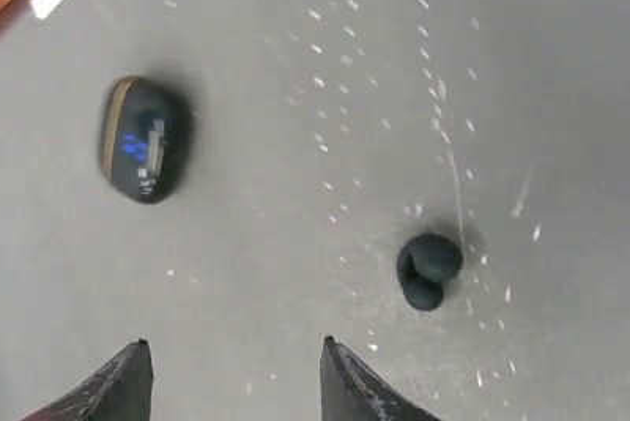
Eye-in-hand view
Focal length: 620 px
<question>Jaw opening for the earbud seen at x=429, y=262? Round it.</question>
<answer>about 2 cm</answer>
